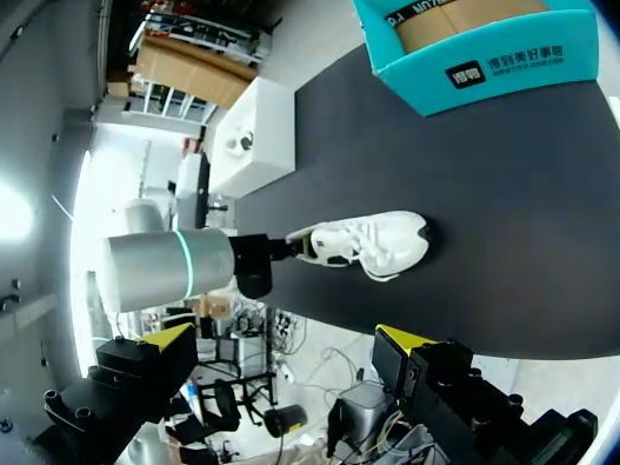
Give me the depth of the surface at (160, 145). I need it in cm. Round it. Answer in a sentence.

The surface at (160, 145) lies at roughly 413 cm from the camera.

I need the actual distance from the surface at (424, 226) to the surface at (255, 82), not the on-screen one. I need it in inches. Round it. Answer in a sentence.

The segment joining the surface at (424, 226) and the surface at (255, 82) has a length of 25 in.

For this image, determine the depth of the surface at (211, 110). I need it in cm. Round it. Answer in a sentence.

Along the camera's viewing axis, the surface at (211, 110) is 409 cm out.

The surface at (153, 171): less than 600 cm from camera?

yes

